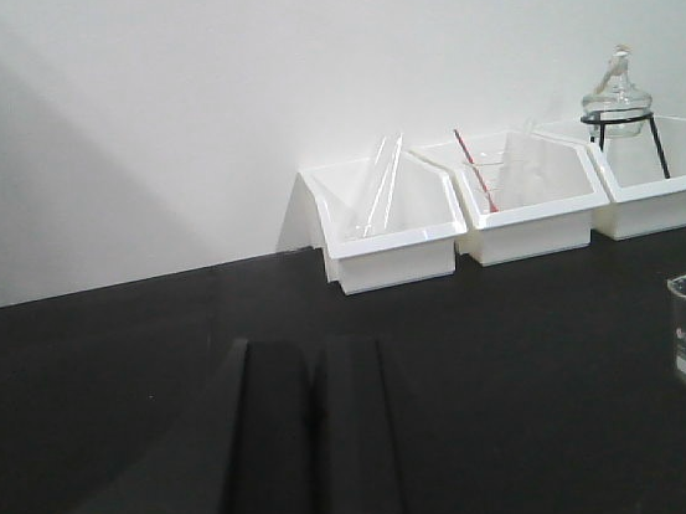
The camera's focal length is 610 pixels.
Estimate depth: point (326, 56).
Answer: Approximately 31.7 inches.
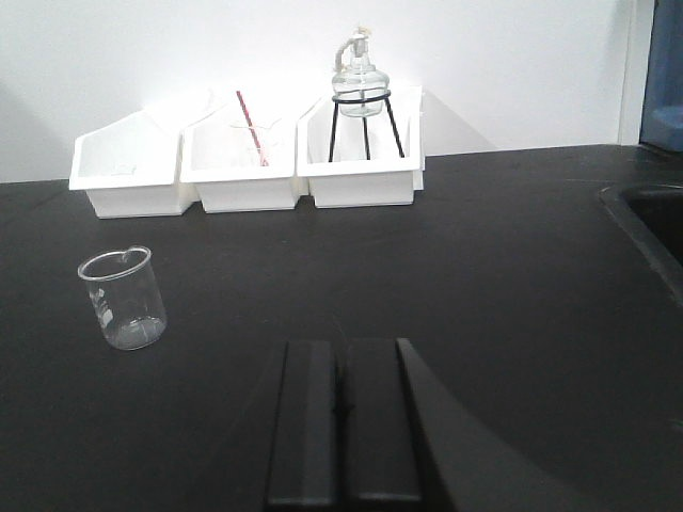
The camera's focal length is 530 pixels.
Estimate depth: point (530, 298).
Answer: Approximately 18.2 inches.
